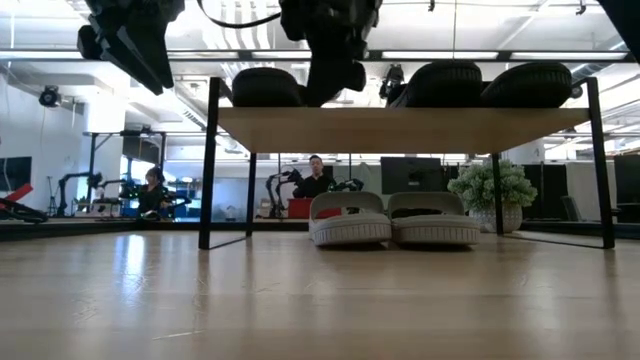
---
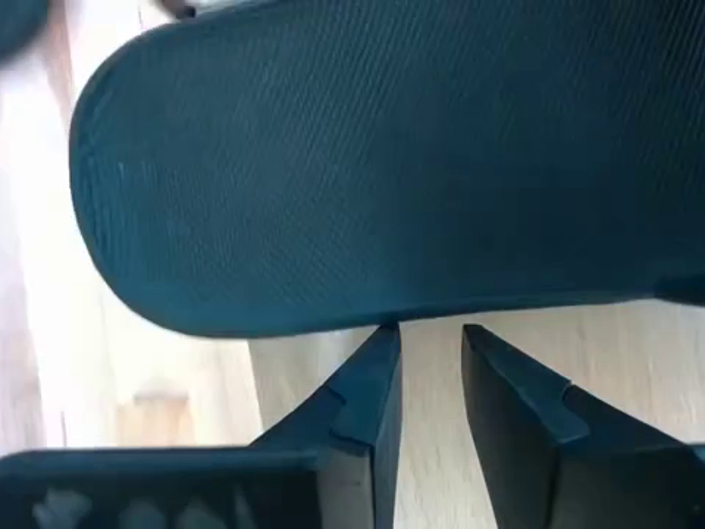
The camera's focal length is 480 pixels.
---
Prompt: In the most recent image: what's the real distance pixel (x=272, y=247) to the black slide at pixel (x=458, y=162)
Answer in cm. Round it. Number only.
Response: 4

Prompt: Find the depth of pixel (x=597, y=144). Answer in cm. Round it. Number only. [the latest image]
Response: 9

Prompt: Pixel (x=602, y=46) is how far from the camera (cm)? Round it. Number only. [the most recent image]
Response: 8

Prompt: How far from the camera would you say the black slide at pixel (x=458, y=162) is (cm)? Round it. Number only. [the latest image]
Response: 9

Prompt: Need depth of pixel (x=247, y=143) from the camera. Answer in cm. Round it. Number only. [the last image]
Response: 10

